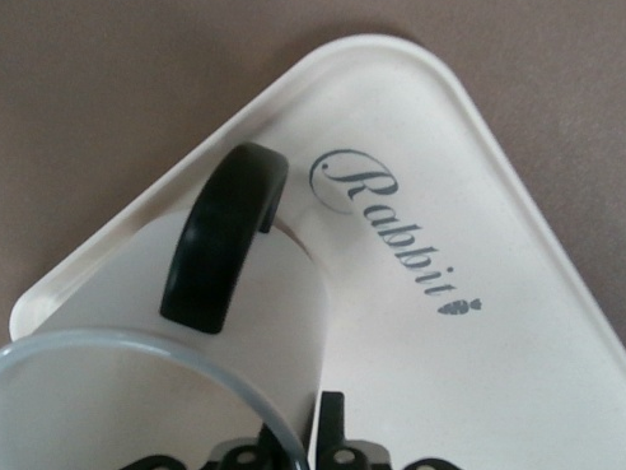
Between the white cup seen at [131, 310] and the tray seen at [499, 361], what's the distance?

Close to 15.3 centimeters.

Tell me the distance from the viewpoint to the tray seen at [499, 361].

20.2 centimeters, roughly.

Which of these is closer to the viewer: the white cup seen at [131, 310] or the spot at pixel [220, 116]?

The white cup seen at [131, 310].

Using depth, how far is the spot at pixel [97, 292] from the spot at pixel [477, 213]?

Looks like 12.5 centimeters.

